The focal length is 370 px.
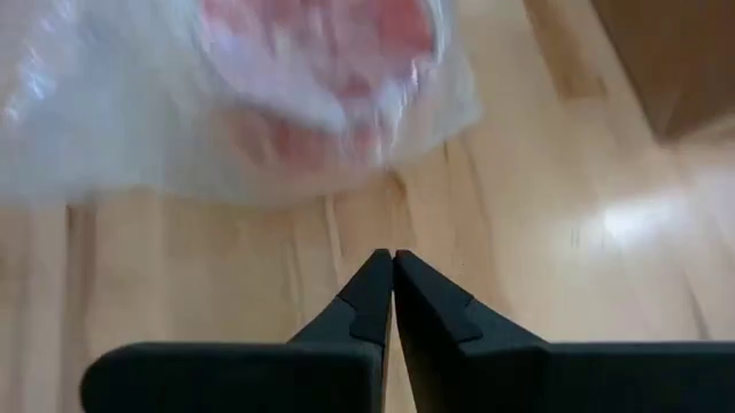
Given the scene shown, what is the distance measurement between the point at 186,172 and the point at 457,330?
172mm

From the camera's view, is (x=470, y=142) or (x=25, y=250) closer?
(x=25, y=250)

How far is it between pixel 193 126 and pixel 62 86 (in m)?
0.068

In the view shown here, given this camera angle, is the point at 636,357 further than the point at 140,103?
No

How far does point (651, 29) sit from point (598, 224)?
0.482 feet

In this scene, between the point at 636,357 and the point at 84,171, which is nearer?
the point at 636,357

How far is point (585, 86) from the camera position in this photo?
0.278 meters

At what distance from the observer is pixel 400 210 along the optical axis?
21.0 cm

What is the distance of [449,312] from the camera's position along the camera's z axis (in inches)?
2.67

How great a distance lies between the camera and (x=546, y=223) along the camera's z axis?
229 mm

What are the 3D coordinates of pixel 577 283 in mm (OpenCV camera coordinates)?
(125, 45, 220)

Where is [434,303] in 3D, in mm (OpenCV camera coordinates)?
(13, 18, 71)

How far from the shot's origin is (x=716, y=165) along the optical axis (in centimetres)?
28.2

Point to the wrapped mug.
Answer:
(327,79)

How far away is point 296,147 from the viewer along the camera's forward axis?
0.209 metres

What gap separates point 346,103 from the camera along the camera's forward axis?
0.726 feet

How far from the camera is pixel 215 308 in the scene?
172mm

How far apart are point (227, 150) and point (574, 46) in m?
0.273
